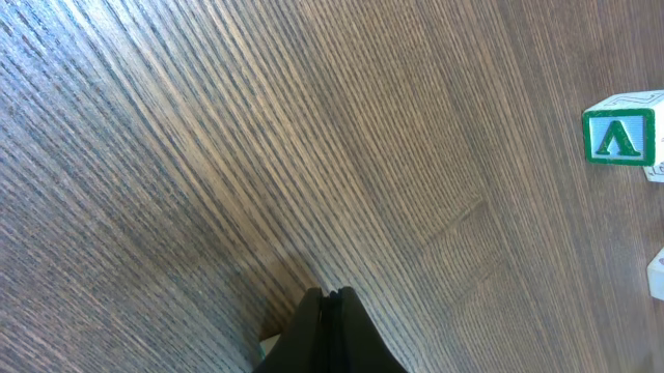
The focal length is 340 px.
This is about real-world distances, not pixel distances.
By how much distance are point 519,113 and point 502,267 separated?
7.6 cm

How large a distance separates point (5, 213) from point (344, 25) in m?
0.108

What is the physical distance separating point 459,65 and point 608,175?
136mm

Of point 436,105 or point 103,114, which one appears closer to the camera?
point 103,114

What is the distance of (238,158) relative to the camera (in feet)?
0.337

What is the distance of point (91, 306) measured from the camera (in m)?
0.091

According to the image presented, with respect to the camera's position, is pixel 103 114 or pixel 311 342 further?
pixel 103 114

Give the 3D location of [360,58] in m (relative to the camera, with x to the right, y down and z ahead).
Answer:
(0.009, -0.045, 0.117)

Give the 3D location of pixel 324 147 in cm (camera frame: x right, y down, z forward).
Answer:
(-0.3, -1.4, 11.5)

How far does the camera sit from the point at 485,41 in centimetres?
14.2

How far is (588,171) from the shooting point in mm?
189

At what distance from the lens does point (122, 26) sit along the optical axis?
3.37 inches

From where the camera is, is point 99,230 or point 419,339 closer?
point 99,230

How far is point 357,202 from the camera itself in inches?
4.87

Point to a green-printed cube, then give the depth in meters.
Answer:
(620, 132), 0.166 meters

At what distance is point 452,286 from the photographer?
153 mm

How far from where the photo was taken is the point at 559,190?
0.179 m

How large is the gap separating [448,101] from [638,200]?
0.180 meters
